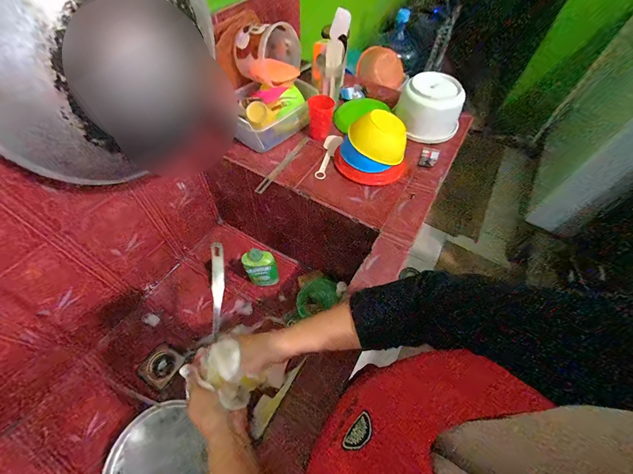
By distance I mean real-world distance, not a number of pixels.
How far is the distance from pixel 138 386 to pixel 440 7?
7.655 ft

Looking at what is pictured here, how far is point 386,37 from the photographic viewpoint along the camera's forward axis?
170.3 cm

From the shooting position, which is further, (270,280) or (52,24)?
(270,280)

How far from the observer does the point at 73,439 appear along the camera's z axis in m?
0.749

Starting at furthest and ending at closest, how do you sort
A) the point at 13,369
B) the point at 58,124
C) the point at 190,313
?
1. the point at 190,313
2. the point at 13,369
3. the point at 58,124

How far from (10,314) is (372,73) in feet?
4.869

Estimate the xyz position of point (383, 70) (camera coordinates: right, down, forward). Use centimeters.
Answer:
(31.8, -79.6, 134.8)

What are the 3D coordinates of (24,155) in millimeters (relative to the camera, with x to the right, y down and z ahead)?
(-478, -134, 462)

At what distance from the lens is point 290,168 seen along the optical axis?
793mm

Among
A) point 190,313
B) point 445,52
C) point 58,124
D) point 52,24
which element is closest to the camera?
point 52,24

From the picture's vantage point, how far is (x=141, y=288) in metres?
0.902

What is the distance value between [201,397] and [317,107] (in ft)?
2.437

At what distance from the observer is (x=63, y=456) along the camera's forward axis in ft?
2.380

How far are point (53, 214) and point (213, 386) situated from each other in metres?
0.531

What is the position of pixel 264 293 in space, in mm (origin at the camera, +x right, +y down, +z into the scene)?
(-185, 199, 1000)

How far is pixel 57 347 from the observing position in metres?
0.744

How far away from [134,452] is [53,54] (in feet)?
2.602

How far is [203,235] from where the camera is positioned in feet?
3.427

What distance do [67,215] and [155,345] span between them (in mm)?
493

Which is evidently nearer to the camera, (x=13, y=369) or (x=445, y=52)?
(x=13, y=369)

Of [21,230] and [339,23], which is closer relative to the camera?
[21,230]

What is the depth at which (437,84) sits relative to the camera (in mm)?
884

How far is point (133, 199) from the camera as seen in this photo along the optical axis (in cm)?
75.9
